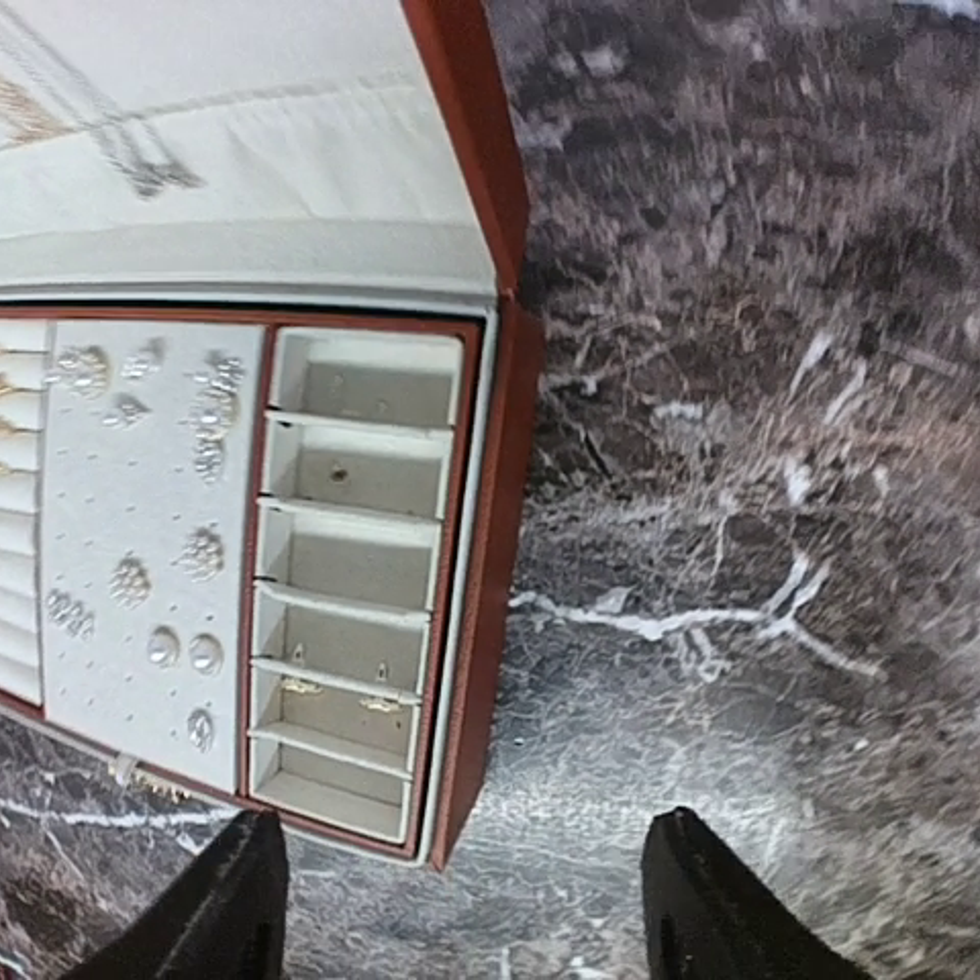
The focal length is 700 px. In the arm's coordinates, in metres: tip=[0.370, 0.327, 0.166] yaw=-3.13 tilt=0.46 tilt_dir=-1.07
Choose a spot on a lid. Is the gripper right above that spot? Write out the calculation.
Lid: pixel (117, 141)
Where the gripper would land: (565, 620)
Offset right in the image ≈ -0.100 m
Offset up in the image ≈ 0.140 m
Image right, in the arm's axes = (cos(yaw), sin(yaw)) = (cos(-3.13), sin(-3.13)) = (-1.000, -0.012)
Image up, in the arm's axes = (-sin(yaw), cos(yaw)) = (0.012, -1.000)
Move = offset right × image right + offset up × image up = -0.100 × (-1.000, -0.012) + 0.140 × (0.012, -1.000) = (0.102, -0.139) m
New position = tip + move = (0.370, 0.327) + (0.102, -0.139) = (0.472, 0.188) m
Distance to move = √(0.102² + (-0.139)²) = 0.172 m
Lined up (within 0.02 m)? 0.172 ≥ 0.02, so no
